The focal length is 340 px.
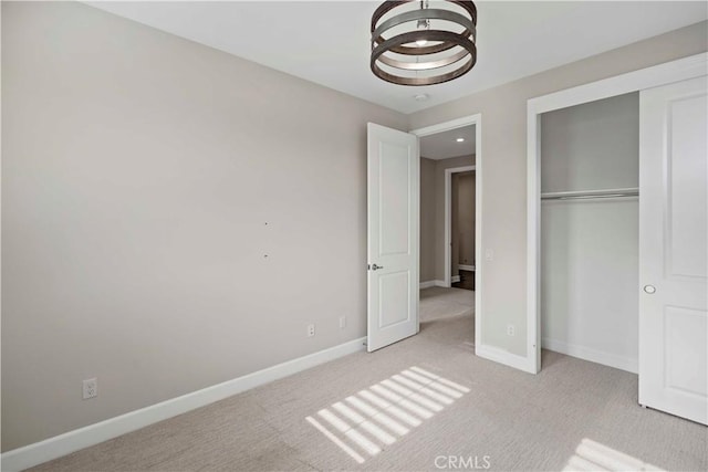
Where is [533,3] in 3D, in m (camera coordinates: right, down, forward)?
(1.11, -1.43, 2.12)

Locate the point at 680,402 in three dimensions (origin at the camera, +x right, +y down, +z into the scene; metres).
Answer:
(2.24, 1.15, 2.36)

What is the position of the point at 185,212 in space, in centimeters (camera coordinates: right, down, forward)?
(-123, -17, 252)

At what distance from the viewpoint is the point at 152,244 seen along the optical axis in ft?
7.79

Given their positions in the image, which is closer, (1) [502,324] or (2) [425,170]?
(1) [502,324]

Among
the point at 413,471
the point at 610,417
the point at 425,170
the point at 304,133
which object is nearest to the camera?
the point at 413,471

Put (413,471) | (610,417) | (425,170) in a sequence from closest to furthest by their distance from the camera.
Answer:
(413,471) → (610,417) → (425,170)

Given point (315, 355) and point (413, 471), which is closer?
point (413, 471)

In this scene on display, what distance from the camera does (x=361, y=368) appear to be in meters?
3.24

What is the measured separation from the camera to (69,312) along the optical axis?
81.7 inches

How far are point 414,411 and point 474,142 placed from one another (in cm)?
467

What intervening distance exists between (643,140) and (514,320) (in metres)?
1.79

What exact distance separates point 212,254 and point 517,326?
2.81 m

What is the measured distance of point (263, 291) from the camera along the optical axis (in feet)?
9.73

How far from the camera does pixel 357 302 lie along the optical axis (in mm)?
3762

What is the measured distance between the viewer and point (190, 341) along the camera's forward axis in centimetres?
256

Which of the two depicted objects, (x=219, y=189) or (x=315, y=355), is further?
(x=315, y=355)

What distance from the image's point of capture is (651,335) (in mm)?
2482

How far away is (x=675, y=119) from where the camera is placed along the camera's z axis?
2.36 metres

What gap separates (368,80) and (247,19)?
128cm

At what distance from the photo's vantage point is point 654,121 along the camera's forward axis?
2441mm

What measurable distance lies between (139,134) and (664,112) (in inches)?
142

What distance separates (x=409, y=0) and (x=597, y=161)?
283cm
